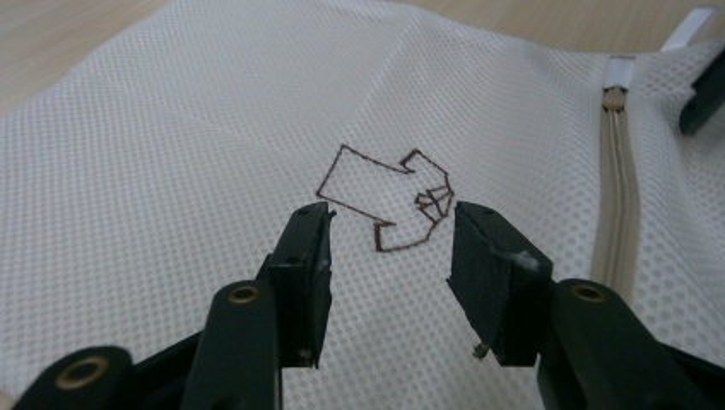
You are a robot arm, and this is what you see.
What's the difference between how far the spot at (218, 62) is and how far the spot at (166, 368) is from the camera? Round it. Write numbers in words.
nineteen centimetres
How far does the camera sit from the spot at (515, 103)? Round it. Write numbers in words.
twenty-three centimetres
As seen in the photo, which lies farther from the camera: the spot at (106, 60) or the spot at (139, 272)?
the spot at (106, 60)
